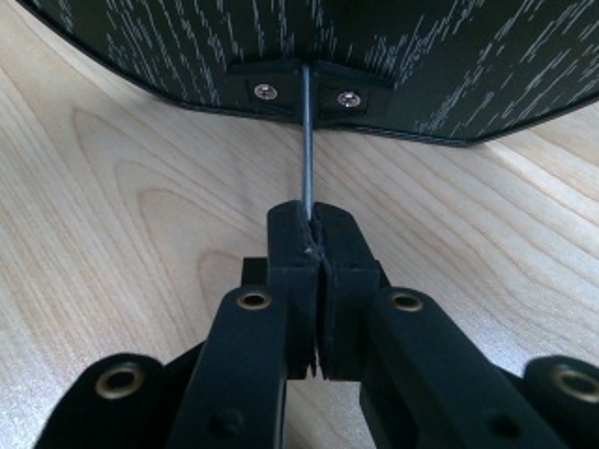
Q1. How far away from the viewer does the spot at column 36, row 302 sit? Report lengths in inches.
A1. 4.0 inches

Q2. Q: distance between the spot at column 150, row 55 and the spot at column 311, row 105? Report lengths in inches.
A2. 2.0 inches

Q3. What's the distance from my viewpoint to the spot at column 218, row 94? Report lengths in inches.
A3. 5.0 inches

Q4. Which is the more faraway one, the spot at column 199, row 193 or the spot at column 311, row 105?
A4. the spot at column 199, row 193

Q5. How much distance separates the camera from the spot at column 240, row 249? Report lengths in inches.
A5. 4.5 inches

Q6. Could you estimate how far the spot at column 480, row 275 is from the camera? Report lengths in inches.
A6. 4.5 inches

Q7. What is the depth value of the spot at column 150, row 55? Report lengths in inches.
A7. 4.4 inches

